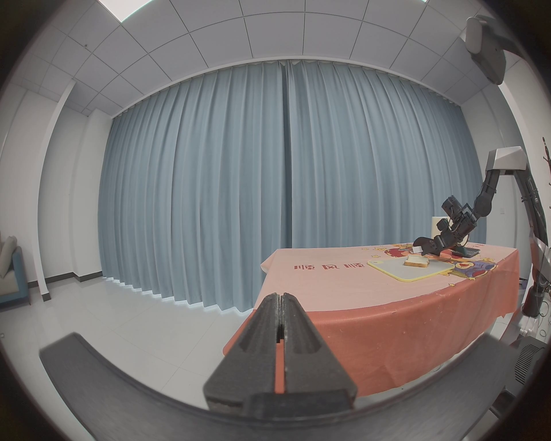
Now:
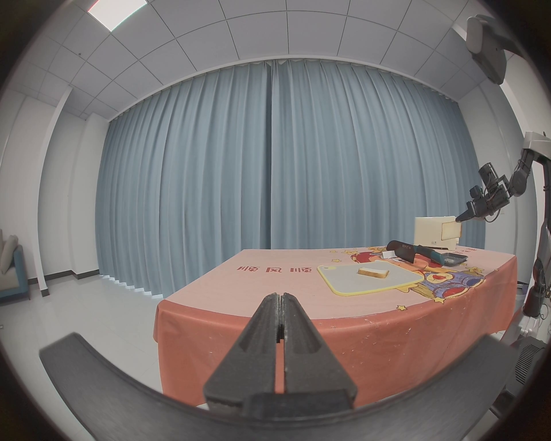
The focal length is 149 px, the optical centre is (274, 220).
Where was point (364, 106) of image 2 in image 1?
[377, 110]
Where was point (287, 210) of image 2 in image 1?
[307, 209]
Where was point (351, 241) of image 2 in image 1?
[367, 239]
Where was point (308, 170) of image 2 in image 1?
[326, 170]
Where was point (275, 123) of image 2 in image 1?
[293, 123]
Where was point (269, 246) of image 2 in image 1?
[290, 245]
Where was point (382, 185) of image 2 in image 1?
[395, 186]
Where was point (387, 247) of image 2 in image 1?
[414, 243]
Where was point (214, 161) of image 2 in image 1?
[231, 160]
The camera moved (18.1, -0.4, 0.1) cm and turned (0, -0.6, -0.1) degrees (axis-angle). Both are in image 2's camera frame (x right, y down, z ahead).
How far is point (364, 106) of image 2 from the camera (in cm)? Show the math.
In image 1: (377, 110)
Lens distortion: too large to triangulate
Depth by eye ≈ 115.9 cm
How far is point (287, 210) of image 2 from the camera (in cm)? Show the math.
In image 1: (307, 209)
Lens distortion: small
Without the rotation = (307, 209) rotated by (0, 0.6, 0.1) degrees = (309, 209)
Parallax in x = 309 - 287 = 22 px
Pixels from centre = 309 - 274 = 35 px
Depth = (focal length · move right - pixels from centre · move ahead) / parallax = (149 · 18.1 - 35 · 0.1) / 22 = (2696.9 - 3.5) / 22 = 2693.4 / 22 = 122.4 cm
